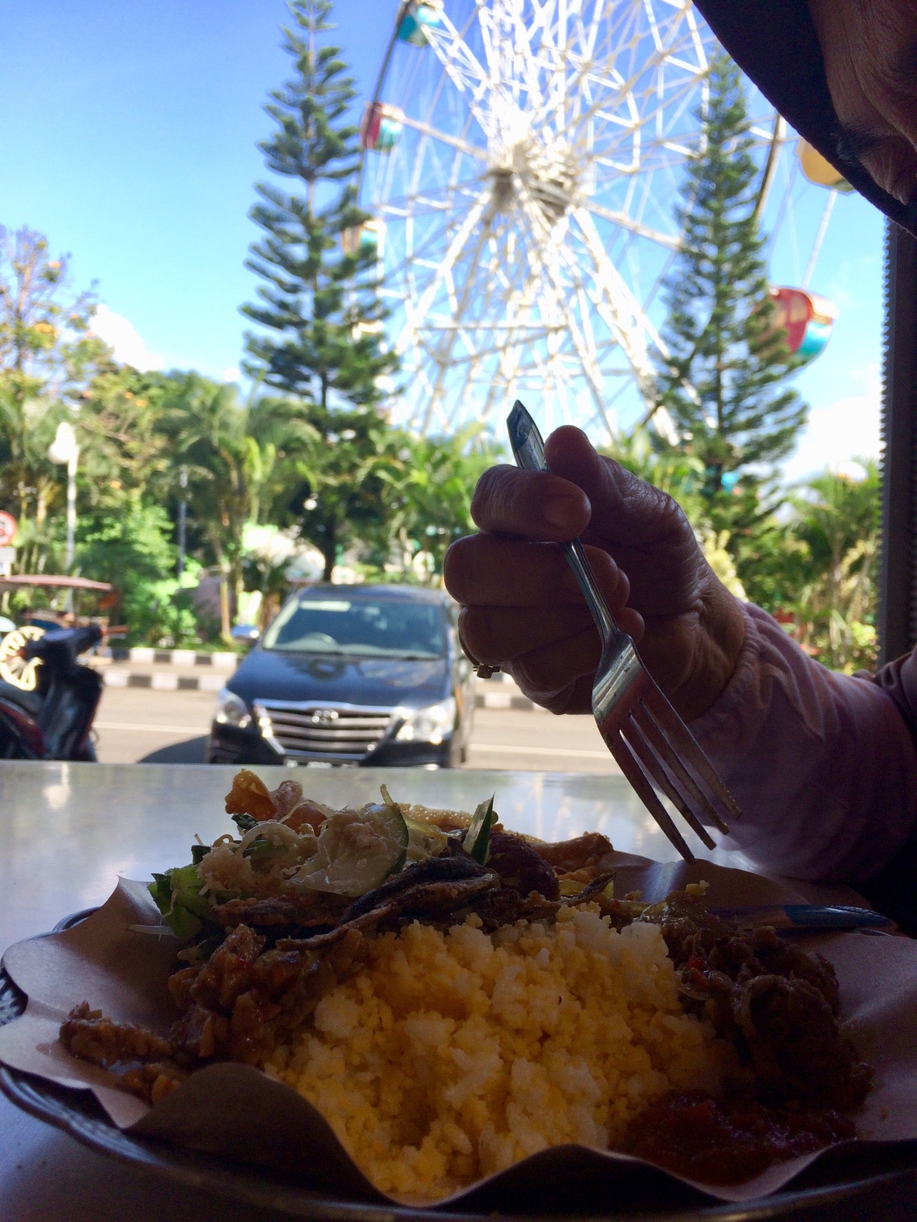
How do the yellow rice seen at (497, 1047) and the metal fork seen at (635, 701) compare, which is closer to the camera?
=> The yellow rice.
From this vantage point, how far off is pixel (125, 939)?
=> 413 mm.
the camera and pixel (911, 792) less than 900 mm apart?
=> Yes.
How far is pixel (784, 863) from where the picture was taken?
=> 622 mm.
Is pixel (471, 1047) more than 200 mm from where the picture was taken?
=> Yes.
